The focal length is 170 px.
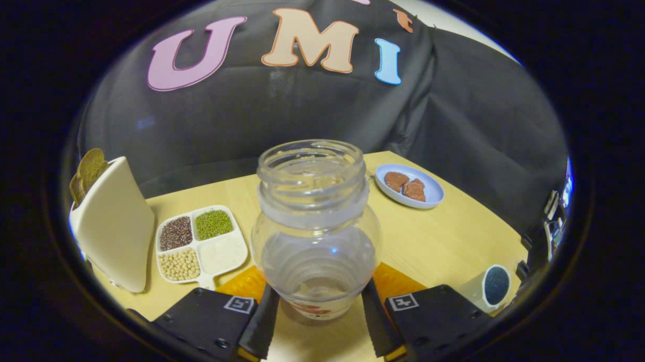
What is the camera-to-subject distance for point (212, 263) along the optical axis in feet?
0.55

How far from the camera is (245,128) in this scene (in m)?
0.43

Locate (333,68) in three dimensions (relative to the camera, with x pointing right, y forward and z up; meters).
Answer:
(0.036, 0.456, 0.432)

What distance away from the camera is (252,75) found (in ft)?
1.15

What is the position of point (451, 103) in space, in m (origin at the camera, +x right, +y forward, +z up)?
(0.714, 0.662, 0.517)

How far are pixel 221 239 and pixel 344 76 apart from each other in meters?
0.63

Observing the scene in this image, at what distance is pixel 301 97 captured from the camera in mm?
465

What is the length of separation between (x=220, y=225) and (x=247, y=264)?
0.08m

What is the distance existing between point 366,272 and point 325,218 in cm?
4.4

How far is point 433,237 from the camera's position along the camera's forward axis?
0.28m

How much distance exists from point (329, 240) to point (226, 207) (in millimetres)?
257

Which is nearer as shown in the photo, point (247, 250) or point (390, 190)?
point (247, 250)

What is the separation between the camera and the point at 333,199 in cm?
6.4

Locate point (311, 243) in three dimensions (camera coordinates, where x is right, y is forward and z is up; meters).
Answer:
(-0.005, 0.071, -0.031)

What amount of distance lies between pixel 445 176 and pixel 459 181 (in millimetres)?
99

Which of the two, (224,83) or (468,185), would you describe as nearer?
(224,83)

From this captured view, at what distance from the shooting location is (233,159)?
0.45m

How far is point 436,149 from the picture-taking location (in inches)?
32.21

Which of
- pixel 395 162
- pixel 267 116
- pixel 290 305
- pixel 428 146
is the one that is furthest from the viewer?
pixel 428 146

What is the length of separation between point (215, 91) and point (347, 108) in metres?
0.44

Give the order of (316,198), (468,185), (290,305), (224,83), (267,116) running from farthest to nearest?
(468,185) > (267,116) > (224,83) > (290,305) > (316,198)

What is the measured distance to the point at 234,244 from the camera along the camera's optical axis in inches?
8.04

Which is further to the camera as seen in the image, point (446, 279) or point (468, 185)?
point (468, 185)
